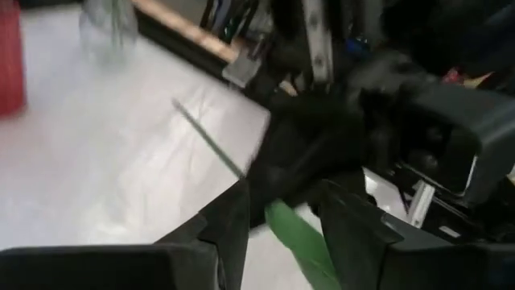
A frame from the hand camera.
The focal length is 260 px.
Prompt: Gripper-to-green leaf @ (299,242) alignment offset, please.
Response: 0.6 cm right; 1.8 cm down

